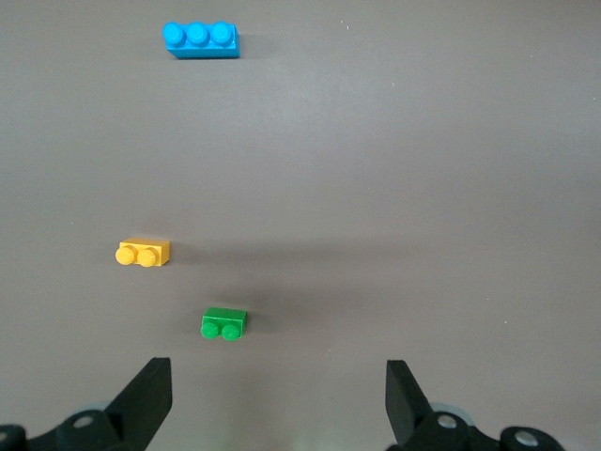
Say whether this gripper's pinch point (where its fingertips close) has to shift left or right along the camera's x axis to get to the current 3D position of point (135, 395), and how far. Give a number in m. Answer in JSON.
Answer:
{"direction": "left", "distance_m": 0.045}

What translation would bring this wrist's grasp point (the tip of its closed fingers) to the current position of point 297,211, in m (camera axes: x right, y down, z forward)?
(0.001, -0.090, 0.405)

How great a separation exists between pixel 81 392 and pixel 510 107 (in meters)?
0.841

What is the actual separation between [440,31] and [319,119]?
214 millimetres

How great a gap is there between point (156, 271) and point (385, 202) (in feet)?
1.252

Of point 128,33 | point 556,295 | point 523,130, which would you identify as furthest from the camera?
point 556,295

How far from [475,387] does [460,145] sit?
41.6cm

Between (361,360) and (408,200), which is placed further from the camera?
(361,360)

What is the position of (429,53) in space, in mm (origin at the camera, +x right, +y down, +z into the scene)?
(184, -258, 527)

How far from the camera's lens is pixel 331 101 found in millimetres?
539

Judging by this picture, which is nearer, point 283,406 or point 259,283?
point 259,283

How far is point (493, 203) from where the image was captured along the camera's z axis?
1.872 feet

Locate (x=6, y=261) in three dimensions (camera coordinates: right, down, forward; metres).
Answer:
(-0.476, 0.051, 0.577)

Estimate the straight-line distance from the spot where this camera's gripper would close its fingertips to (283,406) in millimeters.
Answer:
530

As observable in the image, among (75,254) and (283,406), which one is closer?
(75,254)

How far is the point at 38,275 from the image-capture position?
0.583m

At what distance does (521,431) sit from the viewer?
105mm

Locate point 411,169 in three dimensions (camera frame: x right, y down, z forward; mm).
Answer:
(167, -92, 560)

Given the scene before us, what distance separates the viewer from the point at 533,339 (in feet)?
2.016

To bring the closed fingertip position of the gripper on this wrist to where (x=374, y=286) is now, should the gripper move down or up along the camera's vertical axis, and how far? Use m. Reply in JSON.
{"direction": "down", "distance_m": 0.030}

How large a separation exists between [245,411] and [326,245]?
32.8 centimetres

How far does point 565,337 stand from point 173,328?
2.180 feet

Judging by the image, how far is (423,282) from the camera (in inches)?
23.36

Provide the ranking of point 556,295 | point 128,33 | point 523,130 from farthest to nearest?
point 556,295 > point 523,130 > point 128,33

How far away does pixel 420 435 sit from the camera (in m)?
0.098

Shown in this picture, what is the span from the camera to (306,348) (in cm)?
61.3

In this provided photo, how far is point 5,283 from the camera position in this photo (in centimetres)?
58.4
